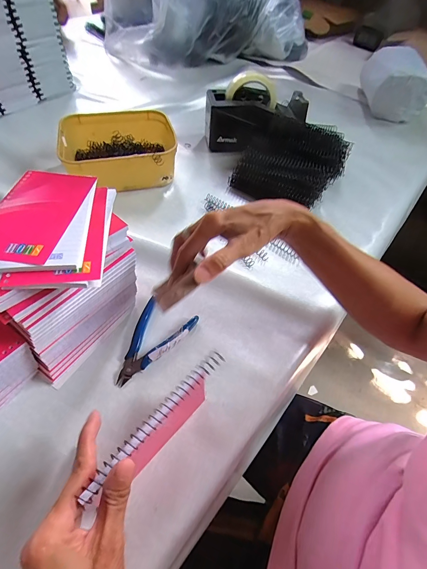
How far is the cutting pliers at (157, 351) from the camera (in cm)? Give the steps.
Edge pixels: (154, 298), (116, 385)
Actual size across the line of sight ~ 11.4 cm
Size in the image = sqrt((154 - 116)**2 + (385 - 298)**2) = 95 px
Focal length ~ 300 px
Depth = focal length * actual size / size in the image = 300 * 11.4 / 95 = 36.0 cm
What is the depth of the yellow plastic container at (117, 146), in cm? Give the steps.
Edge pixels: (56, 152), (177, 145)
Actual size across the line of sight ~ 22.3 cm
Size in the image = sqrt((177 - 56)**2 + (152 - 145)**2) = 121 px
Depth = focal length * actual size / size in the image = 300 * 22.3 / 121 = 55.3 cm
